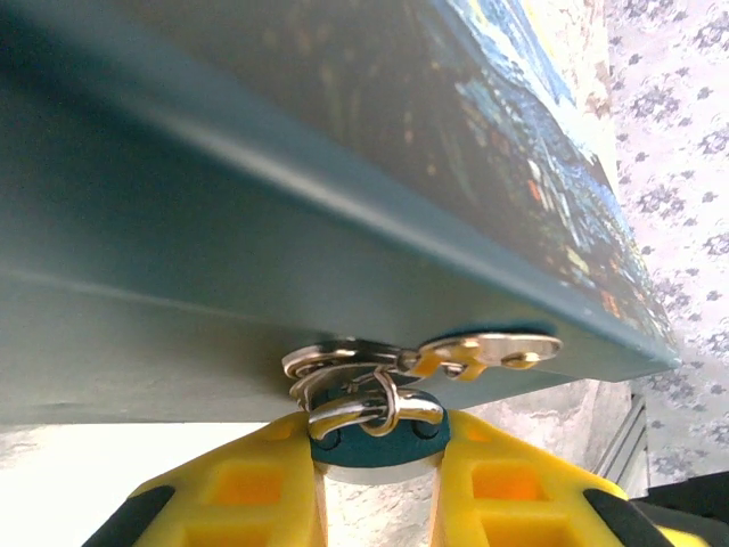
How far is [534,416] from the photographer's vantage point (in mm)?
322

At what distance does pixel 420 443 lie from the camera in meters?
0.074

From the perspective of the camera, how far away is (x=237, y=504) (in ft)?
0.198

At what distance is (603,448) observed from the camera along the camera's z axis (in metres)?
0.450

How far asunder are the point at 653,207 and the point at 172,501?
625 millimetres

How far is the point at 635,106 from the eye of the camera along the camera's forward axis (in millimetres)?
542

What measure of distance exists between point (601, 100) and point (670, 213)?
0.177 m

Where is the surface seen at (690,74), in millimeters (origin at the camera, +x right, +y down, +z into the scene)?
(364, -227, 502)

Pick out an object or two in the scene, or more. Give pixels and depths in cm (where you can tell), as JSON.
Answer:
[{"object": "small padlock", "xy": [376, 451], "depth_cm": 7.2}, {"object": "metal hasp", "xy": [484, 350]}, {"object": "teal box", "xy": [227, 251]}]

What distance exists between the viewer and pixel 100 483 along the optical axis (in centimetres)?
11.6

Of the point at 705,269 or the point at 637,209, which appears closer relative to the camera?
the point at 705,269

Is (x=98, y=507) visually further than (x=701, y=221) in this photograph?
No

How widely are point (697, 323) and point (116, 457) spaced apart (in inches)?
24.63

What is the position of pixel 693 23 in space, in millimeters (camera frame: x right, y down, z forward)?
(360, -279, 493)

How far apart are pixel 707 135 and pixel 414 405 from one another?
23.57 inches

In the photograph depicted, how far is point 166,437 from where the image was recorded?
129 millimetres

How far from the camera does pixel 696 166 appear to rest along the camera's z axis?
1.680ft

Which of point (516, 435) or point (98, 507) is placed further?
point (516, 435)
